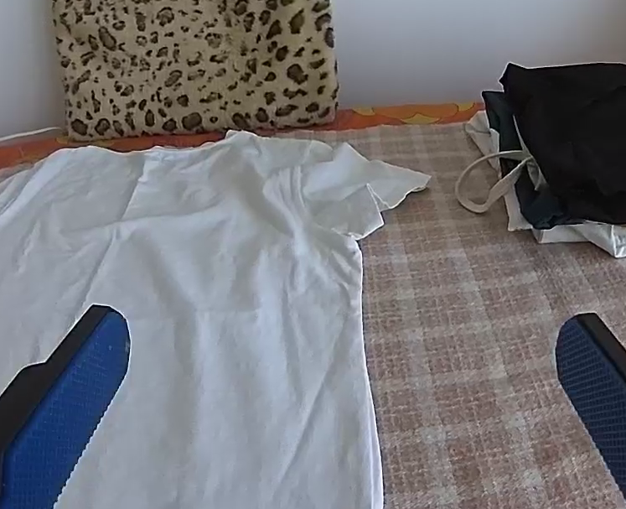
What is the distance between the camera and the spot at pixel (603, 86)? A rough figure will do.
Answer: 41 centimetres
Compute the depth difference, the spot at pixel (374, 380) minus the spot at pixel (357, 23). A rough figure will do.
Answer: -32 centimetres
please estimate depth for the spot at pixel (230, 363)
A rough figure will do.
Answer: 33 centimetres
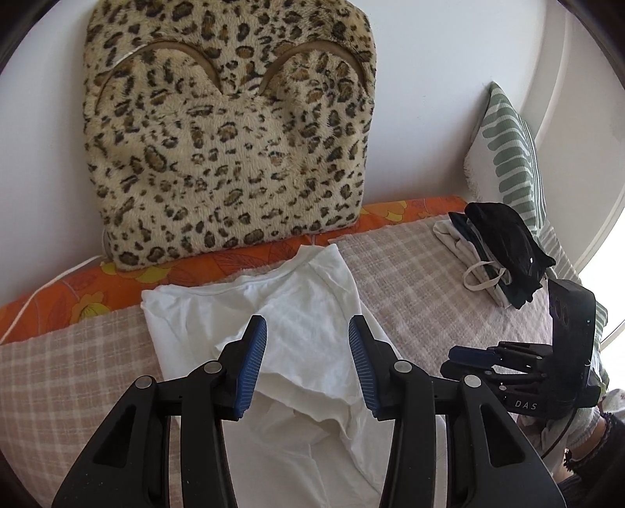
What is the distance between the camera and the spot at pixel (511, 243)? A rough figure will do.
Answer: 32 centimetres
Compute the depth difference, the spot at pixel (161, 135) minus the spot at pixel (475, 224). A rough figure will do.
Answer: -16 centimetres
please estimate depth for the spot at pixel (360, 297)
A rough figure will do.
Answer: 28 centimetres
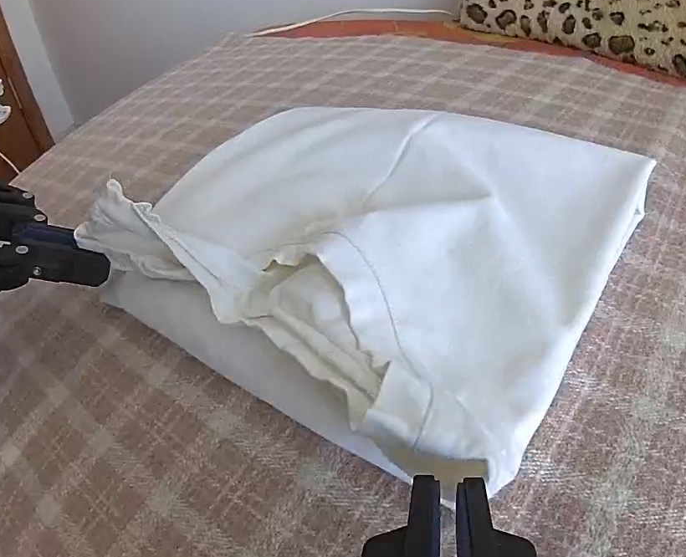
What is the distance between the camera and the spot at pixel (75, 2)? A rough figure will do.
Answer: 113 centimetres
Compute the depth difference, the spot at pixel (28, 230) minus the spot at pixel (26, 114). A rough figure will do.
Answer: -120 centimetres
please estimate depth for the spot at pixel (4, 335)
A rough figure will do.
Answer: 30 centimetres
